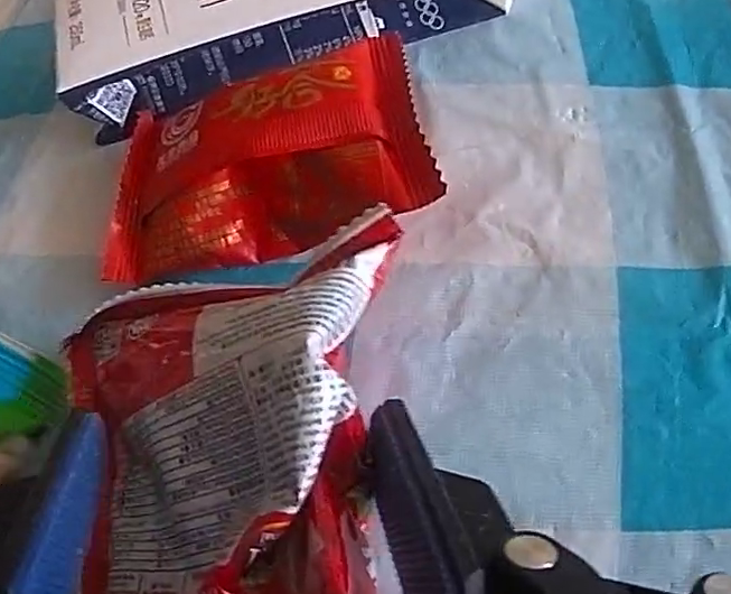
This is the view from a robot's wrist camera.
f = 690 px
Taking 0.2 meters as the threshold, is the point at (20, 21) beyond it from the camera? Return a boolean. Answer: true
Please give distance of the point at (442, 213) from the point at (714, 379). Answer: around 0.072 meters
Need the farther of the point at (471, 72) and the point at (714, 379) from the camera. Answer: the point at (471, 72)
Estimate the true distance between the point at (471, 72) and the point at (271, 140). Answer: around 0.066 meters
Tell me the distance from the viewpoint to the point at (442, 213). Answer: around 0.158 meters
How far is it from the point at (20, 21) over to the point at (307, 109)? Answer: around 0.171 meters
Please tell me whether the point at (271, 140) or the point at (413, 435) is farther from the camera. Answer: the point at (271, 140)
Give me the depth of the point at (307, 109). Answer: around 0.148 meters
